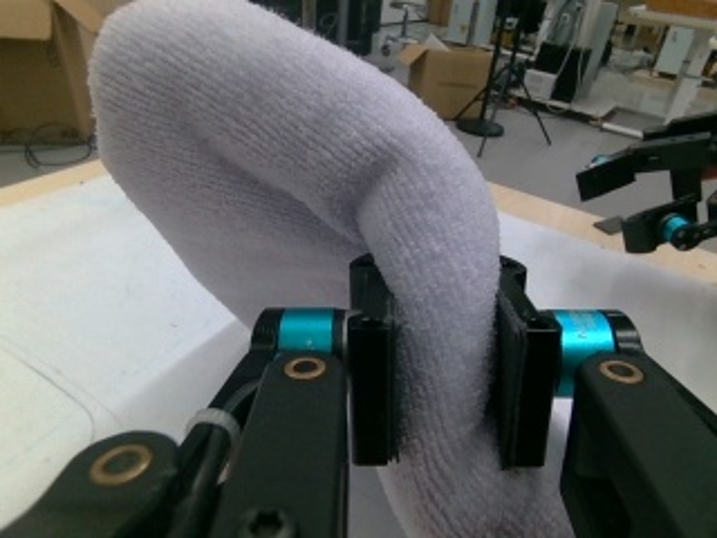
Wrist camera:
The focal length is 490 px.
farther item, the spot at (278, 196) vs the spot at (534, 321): The spot at (278, 196).
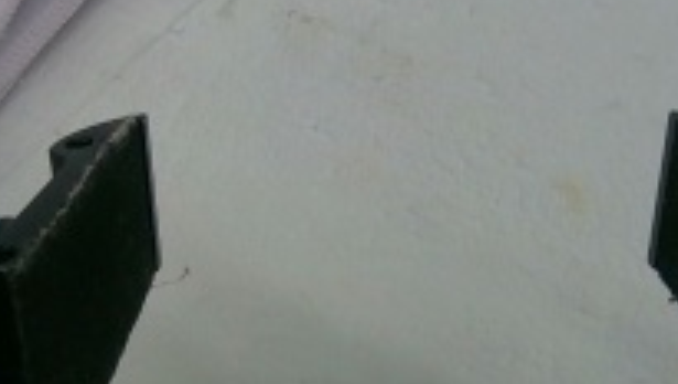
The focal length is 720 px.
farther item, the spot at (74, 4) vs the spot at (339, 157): The spot at (74, 4).
